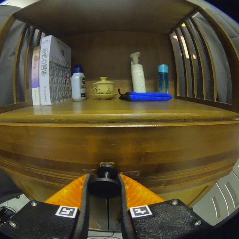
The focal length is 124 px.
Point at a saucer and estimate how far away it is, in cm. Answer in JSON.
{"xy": [104, 97], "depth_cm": 37.5}
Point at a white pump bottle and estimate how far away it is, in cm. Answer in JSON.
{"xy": [137, 73], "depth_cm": 37.3}
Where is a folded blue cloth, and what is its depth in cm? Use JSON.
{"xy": [147, 96], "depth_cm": 31.5}
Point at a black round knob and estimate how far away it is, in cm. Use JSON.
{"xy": [104, 185], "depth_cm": 12.5}
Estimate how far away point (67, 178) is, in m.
0.17
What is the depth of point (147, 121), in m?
0.16
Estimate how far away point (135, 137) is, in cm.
15.6
